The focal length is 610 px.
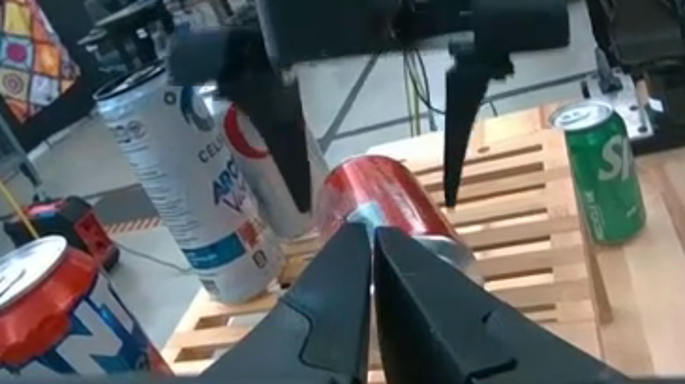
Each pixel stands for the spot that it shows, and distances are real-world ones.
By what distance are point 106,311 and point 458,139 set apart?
174 millimetres

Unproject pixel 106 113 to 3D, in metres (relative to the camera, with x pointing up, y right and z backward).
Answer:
(0.045, -0.134, -0.337)

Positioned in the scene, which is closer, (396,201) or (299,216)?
(396,201)

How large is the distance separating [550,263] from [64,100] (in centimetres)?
516.7

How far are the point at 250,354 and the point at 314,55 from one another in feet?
0.599

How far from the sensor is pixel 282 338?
6.6 centimetres

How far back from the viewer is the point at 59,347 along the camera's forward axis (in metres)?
0.233

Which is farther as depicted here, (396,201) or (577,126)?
(577,126)

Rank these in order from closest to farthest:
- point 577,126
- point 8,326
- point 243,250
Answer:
1. point 8,326
2. point 243,250
3. point 577,126

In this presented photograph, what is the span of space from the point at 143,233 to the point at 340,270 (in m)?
3.192

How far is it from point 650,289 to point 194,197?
14.71 inches

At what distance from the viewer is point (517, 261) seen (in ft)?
1.090

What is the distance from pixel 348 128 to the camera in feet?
10.533

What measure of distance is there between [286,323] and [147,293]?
2.643 meters

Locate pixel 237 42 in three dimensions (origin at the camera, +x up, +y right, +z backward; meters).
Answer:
(0.071, -0.050, -0.282)

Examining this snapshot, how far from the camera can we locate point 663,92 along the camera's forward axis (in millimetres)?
637

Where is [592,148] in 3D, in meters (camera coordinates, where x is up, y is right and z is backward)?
(0.037, 0.208, -0.515)

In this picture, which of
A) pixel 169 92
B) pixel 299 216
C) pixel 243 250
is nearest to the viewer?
pixel 169 92

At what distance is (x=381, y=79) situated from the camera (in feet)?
11.996

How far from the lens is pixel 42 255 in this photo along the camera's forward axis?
252mm

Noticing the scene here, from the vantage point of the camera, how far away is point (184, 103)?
0.343 metres

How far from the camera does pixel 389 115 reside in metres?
3.152

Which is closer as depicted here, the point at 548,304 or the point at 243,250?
the point at 548,304
